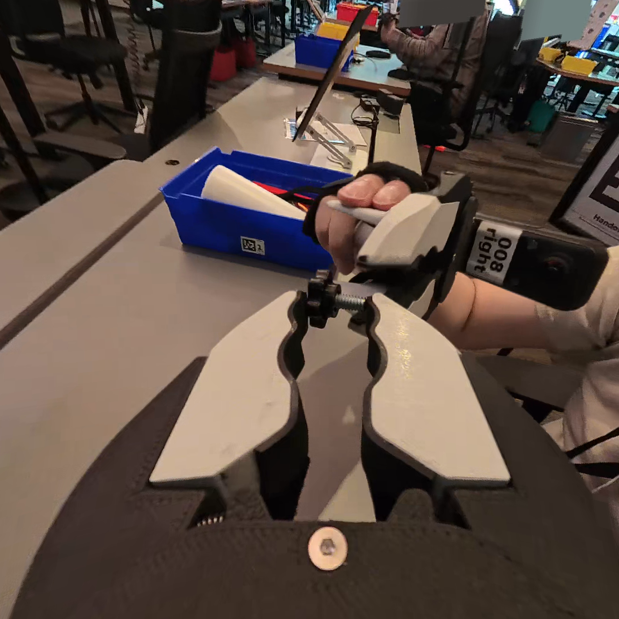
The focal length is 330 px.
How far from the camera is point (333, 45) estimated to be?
5.507 feet

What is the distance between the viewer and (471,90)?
1853mm

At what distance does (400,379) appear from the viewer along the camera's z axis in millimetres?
83

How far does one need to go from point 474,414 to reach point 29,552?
15.12 inches

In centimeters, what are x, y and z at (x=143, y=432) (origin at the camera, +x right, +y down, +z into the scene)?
(-3.5, 2.7, 7.4)

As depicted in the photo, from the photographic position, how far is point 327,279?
5.27 inches

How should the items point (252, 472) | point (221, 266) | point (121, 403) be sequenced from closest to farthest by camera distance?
point (252, 472) → point (121, 403) → point (221, 266)

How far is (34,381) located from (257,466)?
0.451 meters

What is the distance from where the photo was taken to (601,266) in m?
0.178

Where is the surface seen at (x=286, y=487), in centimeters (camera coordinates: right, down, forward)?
(-2.1, 17.9, 32.7)

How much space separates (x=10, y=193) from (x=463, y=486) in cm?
244.6

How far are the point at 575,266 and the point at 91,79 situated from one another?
3.142m

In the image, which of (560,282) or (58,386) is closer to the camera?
(560,282)

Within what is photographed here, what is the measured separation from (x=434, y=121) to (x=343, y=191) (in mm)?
2091

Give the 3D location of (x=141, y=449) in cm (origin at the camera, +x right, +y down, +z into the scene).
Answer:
(-3.3, 2.9, 7.0)

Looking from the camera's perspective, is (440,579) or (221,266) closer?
(440,579)

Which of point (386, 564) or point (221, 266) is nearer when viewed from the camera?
point (386, 564)

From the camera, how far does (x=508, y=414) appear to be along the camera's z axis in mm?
72

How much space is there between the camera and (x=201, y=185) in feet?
2.127

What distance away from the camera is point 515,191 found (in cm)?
273.8

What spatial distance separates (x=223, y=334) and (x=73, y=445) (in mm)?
197

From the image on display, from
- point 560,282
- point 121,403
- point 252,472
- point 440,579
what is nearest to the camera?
point 440,579

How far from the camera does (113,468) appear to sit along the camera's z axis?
0.067 m
